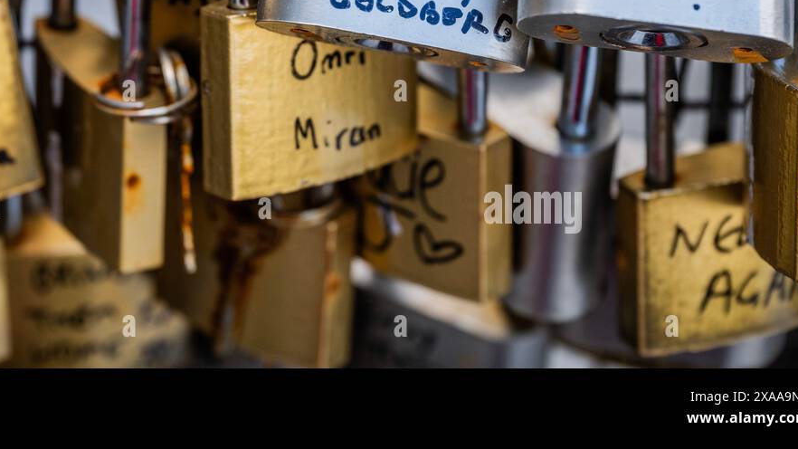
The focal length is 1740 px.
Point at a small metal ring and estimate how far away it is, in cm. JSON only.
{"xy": [152, 111], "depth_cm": 32.4}
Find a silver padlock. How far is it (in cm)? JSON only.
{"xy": [580, 119], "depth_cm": 33.5}
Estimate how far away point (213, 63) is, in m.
0.30
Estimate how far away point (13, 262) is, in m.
0.39
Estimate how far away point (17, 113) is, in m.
0.33
